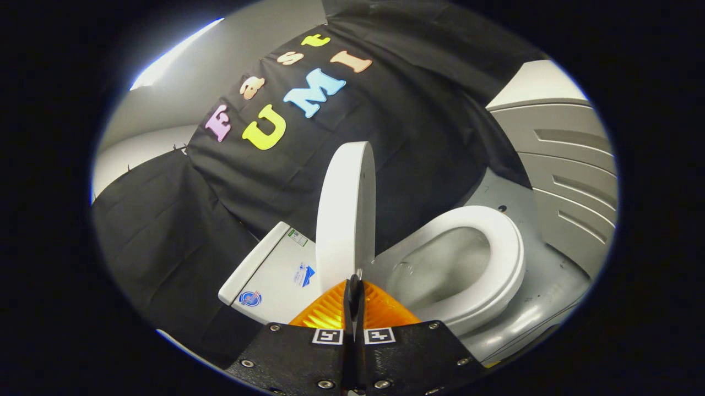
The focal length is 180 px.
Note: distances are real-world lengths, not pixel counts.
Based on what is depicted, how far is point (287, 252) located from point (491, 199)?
1.006 meters

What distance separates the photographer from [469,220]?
0.344 meters

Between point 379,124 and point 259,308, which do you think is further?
point 379,124

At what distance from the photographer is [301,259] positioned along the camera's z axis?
45.0 centimetres

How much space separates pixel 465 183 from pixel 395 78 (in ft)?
2.961

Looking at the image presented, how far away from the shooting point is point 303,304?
35.5 cm

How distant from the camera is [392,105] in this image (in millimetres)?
917

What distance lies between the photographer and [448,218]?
40.3cm

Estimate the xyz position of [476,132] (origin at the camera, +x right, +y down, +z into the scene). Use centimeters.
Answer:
(72.6, -51.9, 86.4)

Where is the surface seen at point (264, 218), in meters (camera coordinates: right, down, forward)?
(-0.596, 0.095, 1.025)

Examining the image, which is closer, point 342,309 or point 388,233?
point 342,309

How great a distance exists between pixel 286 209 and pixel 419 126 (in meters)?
0.998

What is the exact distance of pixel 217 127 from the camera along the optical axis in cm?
95.6

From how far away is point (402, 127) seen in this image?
3.132ft

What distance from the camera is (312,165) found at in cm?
103.0

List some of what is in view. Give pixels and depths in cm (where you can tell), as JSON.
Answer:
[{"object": "bowl", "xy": [446, 263]}, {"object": "open seat ring", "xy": [498, 247]}, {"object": "tank", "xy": [270, 275], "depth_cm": 35.6}, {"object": "grey ribbed panel", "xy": [573, 164]}, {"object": "white toilet lid", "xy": [347, 214]}]

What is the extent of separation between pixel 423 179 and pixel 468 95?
660 mm

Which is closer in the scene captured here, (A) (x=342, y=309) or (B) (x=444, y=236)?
(A) (x=342, y=309)
